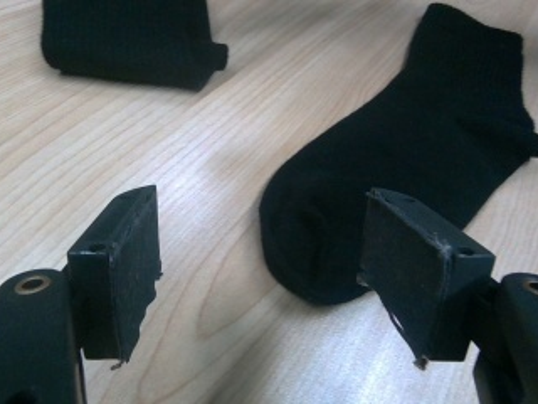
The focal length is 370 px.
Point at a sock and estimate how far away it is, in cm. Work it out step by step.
Location: (434, 142)
Edges: (352, 115), (466, 221)
Span in the image = √((466 − 352)² + (221 − 115)²) = 156 px
Actual span ≈ 7.6 cm
Distance = focal length × actual span / span in the image = 370 × 7.6 / 156 = 18.0 cm
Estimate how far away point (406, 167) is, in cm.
17.9
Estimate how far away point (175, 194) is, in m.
0.155
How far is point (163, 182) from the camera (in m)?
0.158
